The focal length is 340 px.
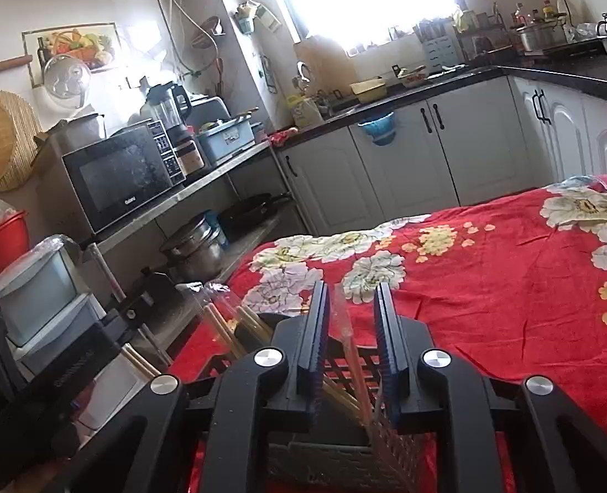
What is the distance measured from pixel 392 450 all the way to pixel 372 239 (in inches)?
17.68

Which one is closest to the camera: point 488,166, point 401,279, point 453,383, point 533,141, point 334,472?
point 453,383

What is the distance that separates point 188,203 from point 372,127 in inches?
39.45

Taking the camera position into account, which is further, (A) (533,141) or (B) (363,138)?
(B) (363,138)

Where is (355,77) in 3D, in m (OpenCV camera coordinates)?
(0.309, -1.059, 1.930)

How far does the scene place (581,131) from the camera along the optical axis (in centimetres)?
60.8

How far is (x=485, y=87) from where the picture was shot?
4.088ft

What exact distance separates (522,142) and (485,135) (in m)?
0.194

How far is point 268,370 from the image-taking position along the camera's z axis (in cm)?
7.2

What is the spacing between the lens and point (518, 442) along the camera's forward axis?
0.052 meters

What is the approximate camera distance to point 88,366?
0.132m

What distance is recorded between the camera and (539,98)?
86.4cm

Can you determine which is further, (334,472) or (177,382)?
(334,472)

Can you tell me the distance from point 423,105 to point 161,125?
115.5 centimetres

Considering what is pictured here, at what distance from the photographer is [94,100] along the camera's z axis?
123.8cm

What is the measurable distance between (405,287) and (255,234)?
1.180 meters

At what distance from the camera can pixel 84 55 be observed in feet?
3.848

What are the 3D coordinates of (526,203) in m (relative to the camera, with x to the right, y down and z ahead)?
(0.352, -0.061, 0.452)

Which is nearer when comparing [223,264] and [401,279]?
[401,279]

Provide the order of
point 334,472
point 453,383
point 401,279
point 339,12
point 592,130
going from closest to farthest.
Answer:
point 453,383 → point 334,472 → point 401,279 → point 592,130 → point 339,12

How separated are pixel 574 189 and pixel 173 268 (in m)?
1.322

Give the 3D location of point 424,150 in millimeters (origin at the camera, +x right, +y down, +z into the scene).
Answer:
(575, -457, 1510)

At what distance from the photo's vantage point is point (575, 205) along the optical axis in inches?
15.21
